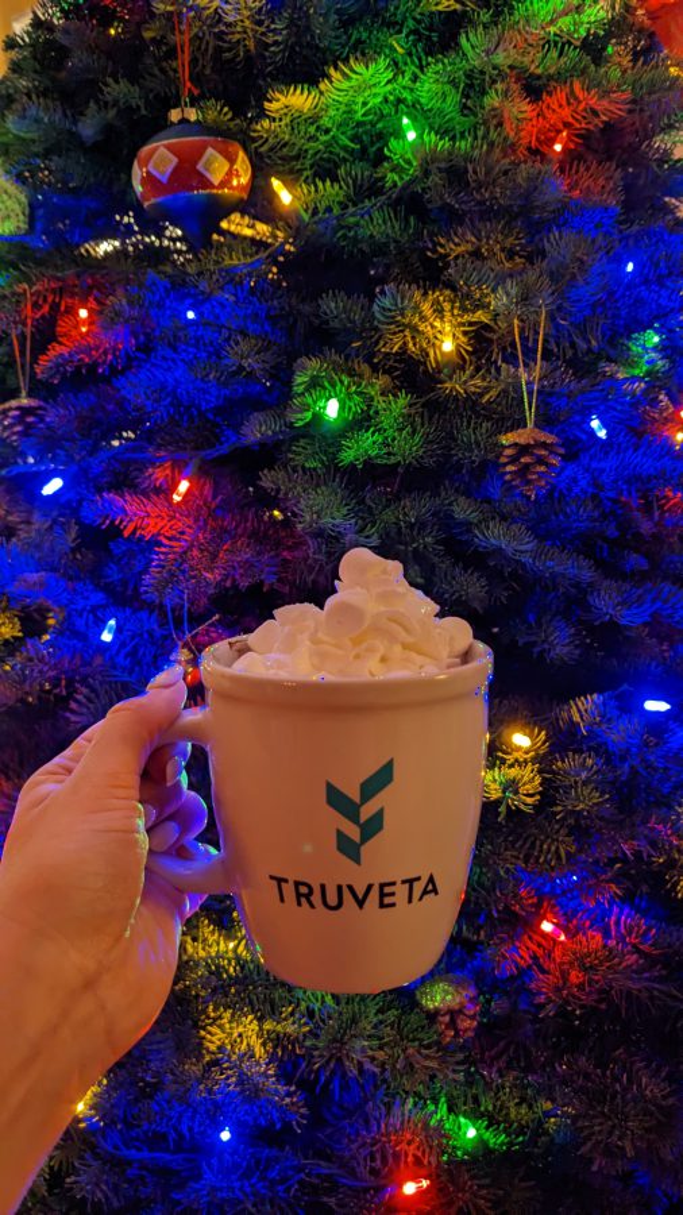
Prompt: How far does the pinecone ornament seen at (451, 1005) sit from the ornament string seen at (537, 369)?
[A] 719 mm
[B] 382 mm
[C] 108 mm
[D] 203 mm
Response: B

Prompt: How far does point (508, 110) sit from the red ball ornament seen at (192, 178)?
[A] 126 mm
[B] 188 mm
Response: B

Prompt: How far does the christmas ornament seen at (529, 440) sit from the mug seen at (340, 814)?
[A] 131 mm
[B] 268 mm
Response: B

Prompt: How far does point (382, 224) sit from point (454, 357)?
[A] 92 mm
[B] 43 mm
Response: A

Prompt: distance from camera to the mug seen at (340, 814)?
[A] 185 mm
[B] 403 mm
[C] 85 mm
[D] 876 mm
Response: B

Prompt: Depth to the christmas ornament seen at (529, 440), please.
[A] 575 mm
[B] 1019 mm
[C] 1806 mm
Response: A

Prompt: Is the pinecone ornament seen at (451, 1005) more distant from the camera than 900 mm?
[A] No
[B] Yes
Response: A

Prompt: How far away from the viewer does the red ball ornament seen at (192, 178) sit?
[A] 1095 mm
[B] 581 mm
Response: B

